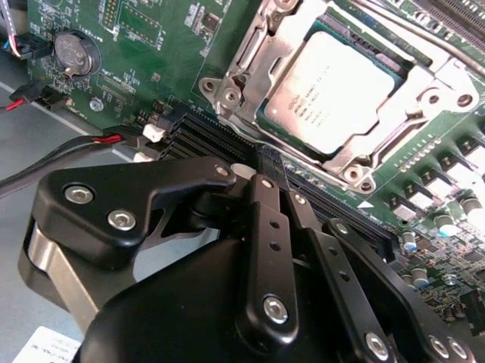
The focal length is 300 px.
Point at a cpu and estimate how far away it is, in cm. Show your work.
Position in the image: (333, 86)
Opposite edges: (302, 141), (360, 53)
Apparent span = √((360 − 302)² + (141 − 53)²) = 105 px
Real span ≈ 4.3 cm
Depth = focal length × real span / apparent span = 300 × 4.3 / 105 = 12.3 cm
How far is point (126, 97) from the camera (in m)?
0.16
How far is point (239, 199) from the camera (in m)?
0.11
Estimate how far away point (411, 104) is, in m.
0.12
